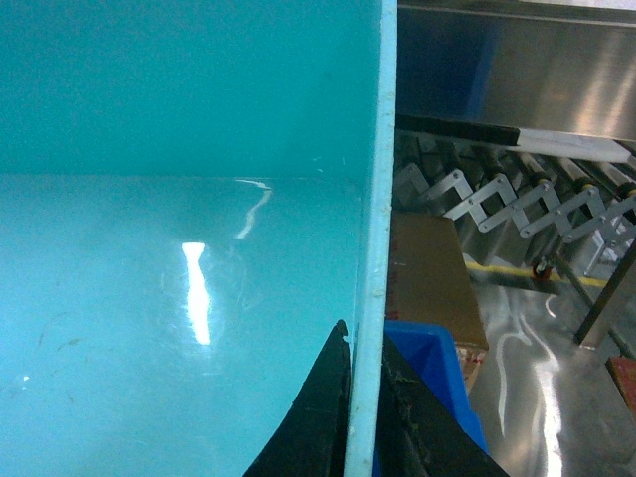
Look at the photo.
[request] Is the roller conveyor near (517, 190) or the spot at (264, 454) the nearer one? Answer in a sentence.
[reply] Between the roller conveyor near (517, 190) and the spot at (264, 454), the one that comes first in depth is the spot at (264, 454).
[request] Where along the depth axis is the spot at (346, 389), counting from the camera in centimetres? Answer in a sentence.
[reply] The distance from the camera to the spot at (346, 389) comes out to 7.9 cm.
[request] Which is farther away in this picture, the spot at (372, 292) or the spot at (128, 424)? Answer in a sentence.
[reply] In terms of distance to the camera, between the spot at (372, 292) and the spot at (128, 424) the larger belongs to the spot at (128, 424).
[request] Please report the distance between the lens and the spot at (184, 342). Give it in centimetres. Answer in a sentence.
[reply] The range from the camera to the spot at (184, 342) is 16.9 cm.
